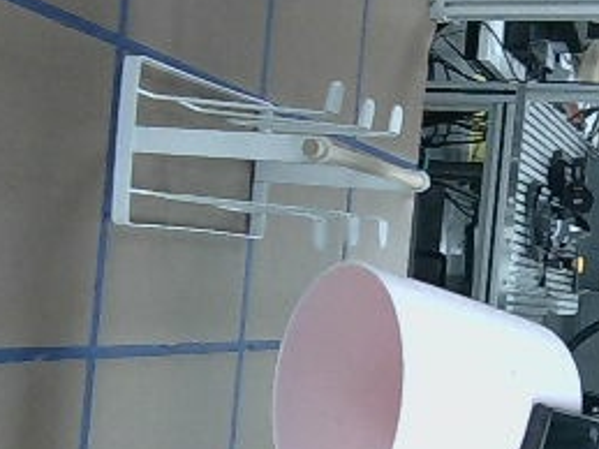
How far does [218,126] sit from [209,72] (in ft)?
0.16

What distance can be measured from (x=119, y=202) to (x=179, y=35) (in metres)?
0.16

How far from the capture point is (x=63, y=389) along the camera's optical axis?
81.2cm

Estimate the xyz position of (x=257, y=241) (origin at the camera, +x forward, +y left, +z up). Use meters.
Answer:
(1.076, 0.040, -0.018)

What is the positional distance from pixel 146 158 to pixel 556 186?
1561mm

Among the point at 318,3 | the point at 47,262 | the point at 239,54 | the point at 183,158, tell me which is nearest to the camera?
the point at 47,262

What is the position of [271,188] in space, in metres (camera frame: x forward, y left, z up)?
(1.099, 0.027, 0.036)

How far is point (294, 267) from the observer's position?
3.778 ft

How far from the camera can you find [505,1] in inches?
56.82

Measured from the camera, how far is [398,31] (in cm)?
138.3

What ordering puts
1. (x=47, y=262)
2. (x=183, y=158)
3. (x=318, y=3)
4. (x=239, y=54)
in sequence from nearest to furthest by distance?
(x=47, y=262)
(x=183, y=158)
(x=239, y=54)
(x=318, y=3)

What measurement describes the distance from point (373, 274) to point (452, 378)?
5.4cm

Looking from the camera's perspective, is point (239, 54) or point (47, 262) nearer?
point (47, 262)

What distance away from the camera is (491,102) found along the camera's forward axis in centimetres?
200.2

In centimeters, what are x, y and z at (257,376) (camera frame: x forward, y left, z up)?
(109.4, 4.2, -15.4)

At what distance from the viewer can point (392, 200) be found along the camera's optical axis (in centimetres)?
141.2

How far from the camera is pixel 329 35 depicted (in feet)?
3.91

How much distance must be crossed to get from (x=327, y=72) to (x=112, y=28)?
0.40 meters

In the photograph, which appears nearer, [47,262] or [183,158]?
[47,262]

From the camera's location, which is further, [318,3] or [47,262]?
[318,3]

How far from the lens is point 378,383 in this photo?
40.3 cm

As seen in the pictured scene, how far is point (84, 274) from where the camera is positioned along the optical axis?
0.83m

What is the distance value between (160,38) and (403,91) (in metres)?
0.57
